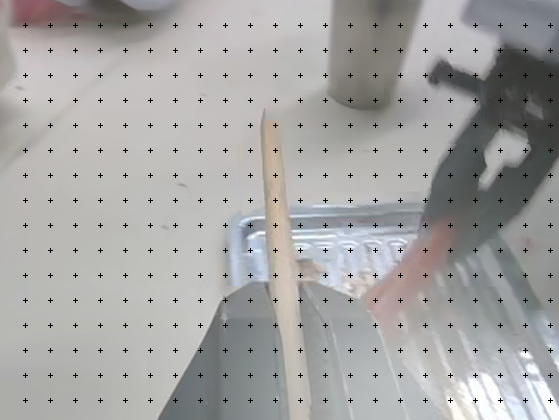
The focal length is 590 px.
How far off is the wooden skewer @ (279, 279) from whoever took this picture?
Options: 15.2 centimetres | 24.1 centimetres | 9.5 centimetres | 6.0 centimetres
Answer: 9.5 centimetres
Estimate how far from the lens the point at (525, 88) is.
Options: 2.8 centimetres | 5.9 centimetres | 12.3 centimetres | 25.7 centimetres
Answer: 25.7 centimetres
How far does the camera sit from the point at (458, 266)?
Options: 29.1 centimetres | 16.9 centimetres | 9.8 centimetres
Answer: 29.1 centimetres
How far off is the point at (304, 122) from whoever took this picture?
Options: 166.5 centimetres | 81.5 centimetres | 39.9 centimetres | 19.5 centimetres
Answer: 39.9 centimetres
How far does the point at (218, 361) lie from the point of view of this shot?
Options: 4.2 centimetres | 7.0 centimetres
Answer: 7.0 centimetres
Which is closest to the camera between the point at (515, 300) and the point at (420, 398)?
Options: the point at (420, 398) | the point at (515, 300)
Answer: the point at (420, 398)
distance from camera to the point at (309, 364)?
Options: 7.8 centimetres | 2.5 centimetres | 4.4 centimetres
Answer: 7.8 centimetres
